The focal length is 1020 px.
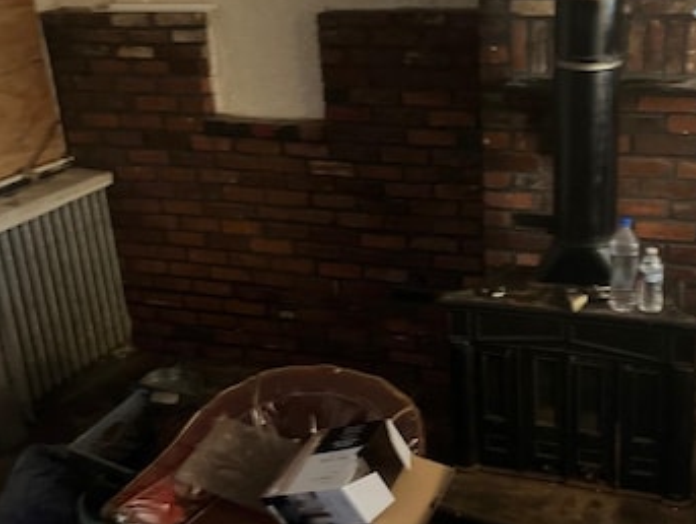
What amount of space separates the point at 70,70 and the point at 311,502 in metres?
2.55

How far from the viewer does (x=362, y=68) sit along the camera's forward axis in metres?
3.86

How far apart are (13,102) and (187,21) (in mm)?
779

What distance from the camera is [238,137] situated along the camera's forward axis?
418 centimetres

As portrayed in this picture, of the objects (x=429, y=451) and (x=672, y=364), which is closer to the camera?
(x=672, y=364)

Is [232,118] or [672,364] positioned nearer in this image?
[672,364]

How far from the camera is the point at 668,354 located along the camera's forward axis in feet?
9.27

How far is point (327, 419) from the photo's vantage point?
9.62 feet

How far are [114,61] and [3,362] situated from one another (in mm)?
1275

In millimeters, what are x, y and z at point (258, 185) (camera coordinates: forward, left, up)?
(4219, 355, 306)

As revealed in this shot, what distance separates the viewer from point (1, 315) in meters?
4.00

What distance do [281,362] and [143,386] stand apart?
34.9 inches

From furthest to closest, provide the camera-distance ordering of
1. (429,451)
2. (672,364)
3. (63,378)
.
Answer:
1. (63,378)
2. (429,451)
3. (672,364)

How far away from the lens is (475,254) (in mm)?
3881

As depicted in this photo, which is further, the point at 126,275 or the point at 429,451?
the point at 126,275

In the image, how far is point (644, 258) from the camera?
3024 mm

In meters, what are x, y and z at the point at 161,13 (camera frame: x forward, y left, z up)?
(4.13, 0.72, 0.97)

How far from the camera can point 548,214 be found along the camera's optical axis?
3393 millimetres

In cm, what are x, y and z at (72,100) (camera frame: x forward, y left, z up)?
(446, 114, 67)

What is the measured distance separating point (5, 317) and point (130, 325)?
78 cm

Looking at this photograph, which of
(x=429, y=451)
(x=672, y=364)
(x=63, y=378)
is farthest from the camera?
(x=63, y=378)

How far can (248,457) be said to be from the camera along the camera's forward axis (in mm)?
2874

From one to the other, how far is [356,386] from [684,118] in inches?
52.5
